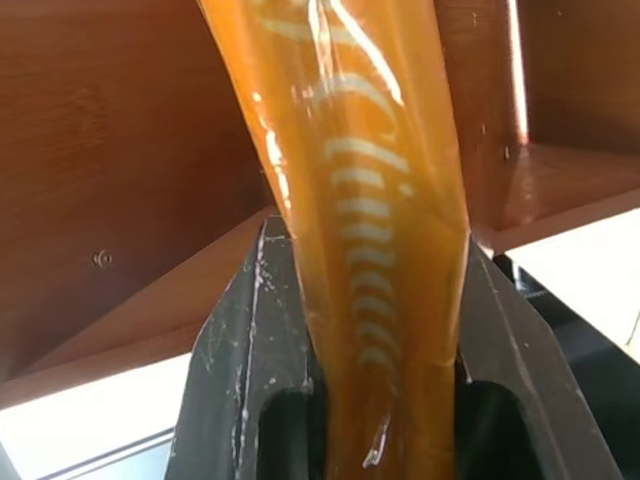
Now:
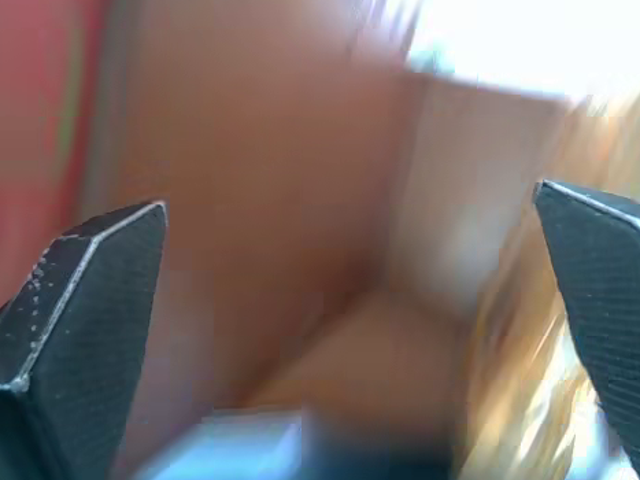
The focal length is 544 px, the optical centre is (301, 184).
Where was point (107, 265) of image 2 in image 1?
on the gripper
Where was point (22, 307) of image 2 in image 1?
on the gripper
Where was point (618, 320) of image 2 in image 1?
on the gripper
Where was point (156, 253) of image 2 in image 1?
on the gripper
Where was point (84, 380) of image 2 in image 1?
on the gripper
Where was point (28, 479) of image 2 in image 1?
on the gripper
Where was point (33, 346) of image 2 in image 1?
on the gripper
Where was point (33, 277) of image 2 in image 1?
on the gripper
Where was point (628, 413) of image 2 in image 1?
on the gripper
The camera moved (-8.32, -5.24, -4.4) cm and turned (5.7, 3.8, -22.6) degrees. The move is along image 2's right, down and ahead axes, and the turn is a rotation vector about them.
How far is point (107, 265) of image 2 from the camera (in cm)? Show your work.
Same point in image 1: it moves with the camera, so can't triangulate
Estimated depth: about 7.9 cm
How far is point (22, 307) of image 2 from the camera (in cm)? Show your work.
Same point in image 1: it moves with the camera, so can't triangulate
Estimated depth: about 6.8 cm
